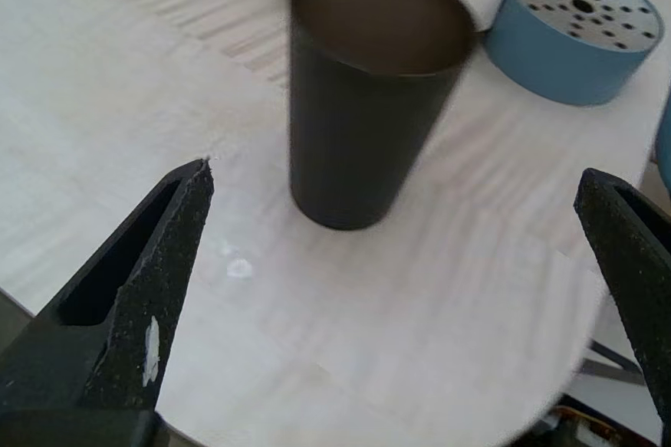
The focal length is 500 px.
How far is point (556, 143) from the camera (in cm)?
34.8
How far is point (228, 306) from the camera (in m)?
0.240
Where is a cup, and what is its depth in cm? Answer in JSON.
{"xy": [382, 27], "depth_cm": 23.6}
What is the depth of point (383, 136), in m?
0.209
